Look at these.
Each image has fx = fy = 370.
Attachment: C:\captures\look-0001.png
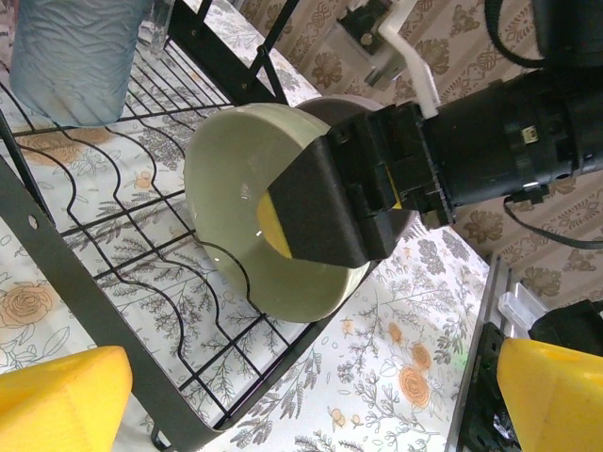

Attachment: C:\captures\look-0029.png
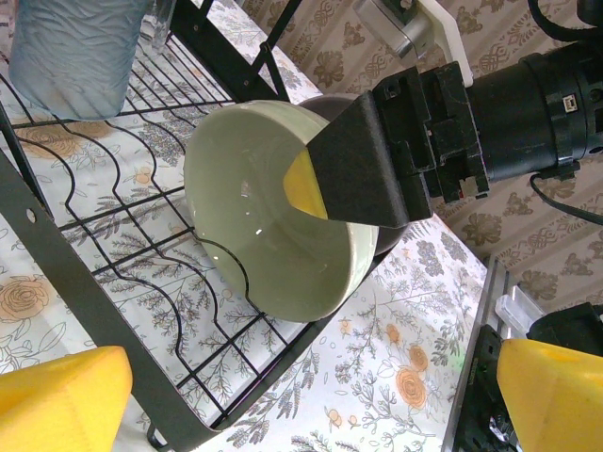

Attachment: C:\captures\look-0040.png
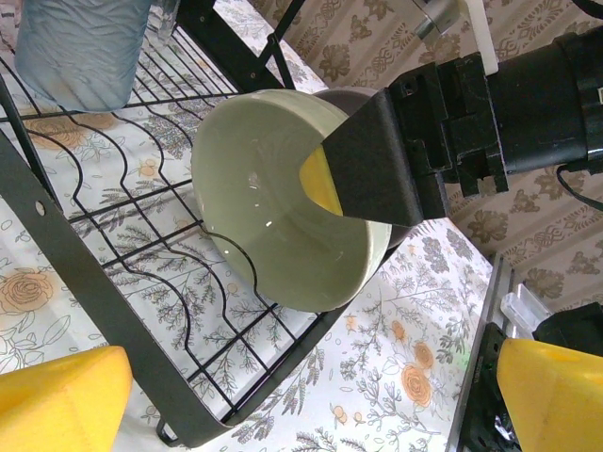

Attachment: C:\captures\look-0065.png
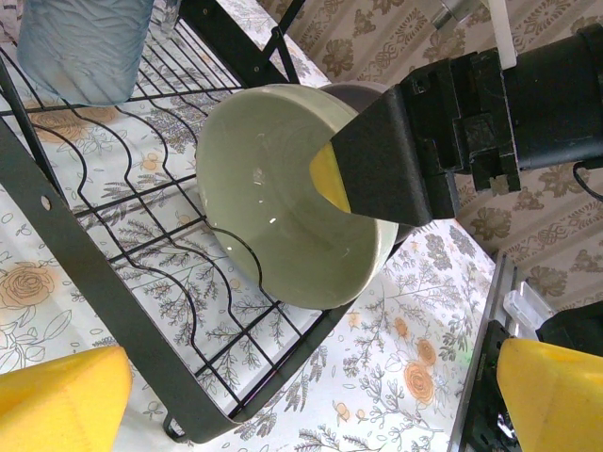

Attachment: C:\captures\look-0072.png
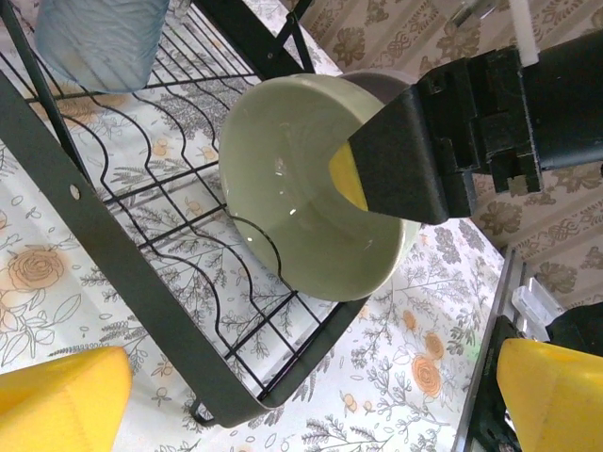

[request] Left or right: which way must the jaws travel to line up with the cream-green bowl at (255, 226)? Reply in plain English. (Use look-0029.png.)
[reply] Left, that's it.
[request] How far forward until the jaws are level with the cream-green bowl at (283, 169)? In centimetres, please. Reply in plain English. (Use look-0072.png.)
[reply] The cream-green bowl at (283, 169) is 20.4 cm ahead.
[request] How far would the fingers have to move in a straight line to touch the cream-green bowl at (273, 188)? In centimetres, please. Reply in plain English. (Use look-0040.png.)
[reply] 20.4 cm from the fingertips.
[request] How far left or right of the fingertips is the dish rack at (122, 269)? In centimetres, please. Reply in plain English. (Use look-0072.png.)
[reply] 9.6 cm to the left.
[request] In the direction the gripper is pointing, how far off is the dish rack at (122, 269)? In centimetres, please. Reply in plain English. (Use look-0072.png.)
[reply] Approximately 9.1 cm.
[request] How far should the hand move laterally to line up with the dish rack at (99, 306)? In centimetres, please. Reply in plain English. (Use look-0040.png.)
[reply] Roughly 11.1 cm to the left for the dish rack at (99, 306).
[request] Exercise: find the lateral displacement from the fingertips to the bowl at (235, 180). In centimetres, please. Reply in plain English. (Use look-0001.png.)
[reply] About 5.6 cm to the left, I think.
